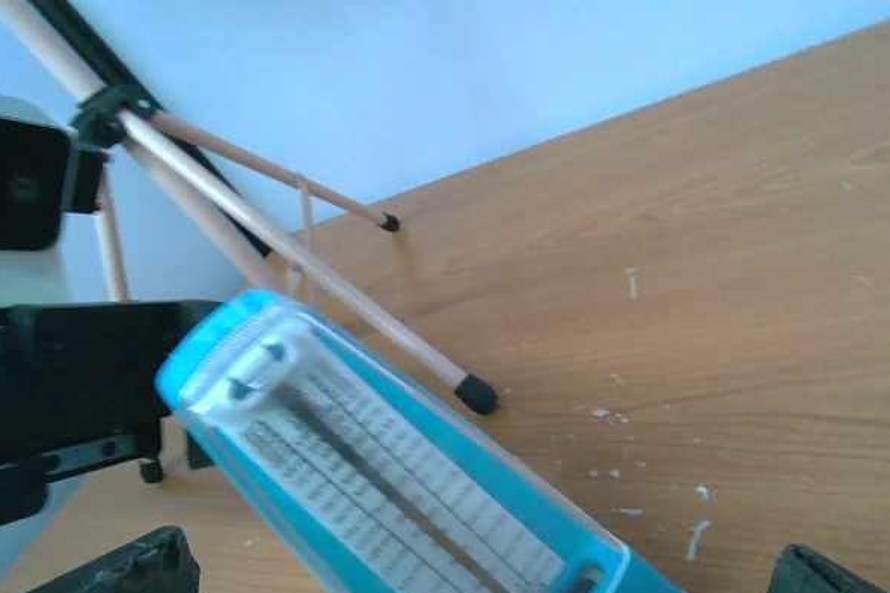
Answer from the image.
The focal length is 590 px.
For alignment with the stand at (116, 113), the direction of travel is left.
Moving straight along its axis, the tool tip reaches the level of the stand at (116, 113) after 0.34 meters.
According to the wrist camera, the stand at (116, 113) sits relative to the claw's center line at 0.04 meters up.
